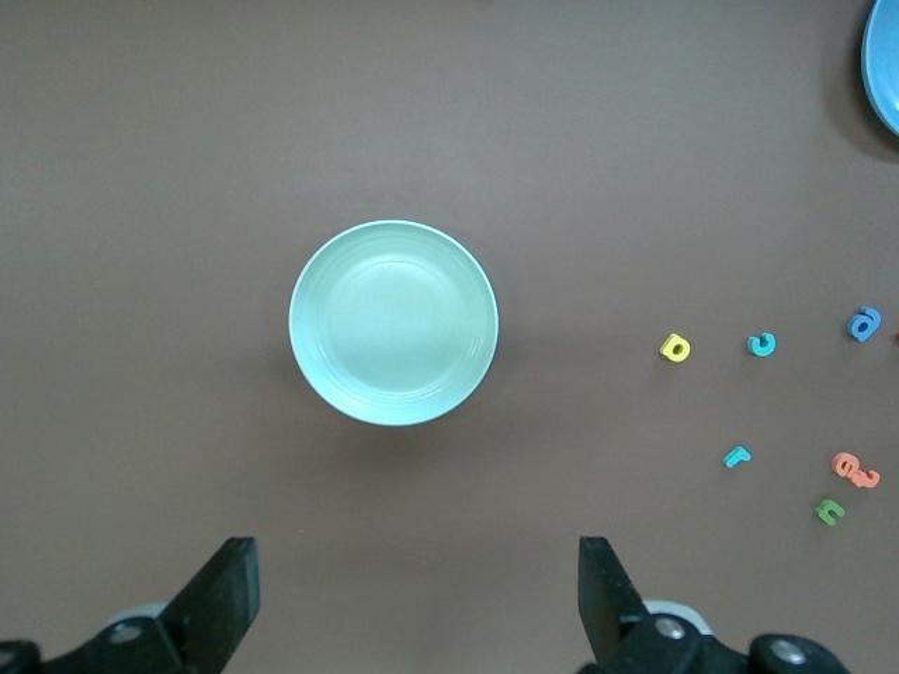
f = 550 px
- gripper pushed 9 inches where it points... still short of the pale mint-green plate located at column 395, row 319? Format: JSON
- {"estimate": true}
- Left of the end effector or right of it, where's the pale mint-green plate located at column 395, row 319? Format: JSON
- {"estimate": "left"}
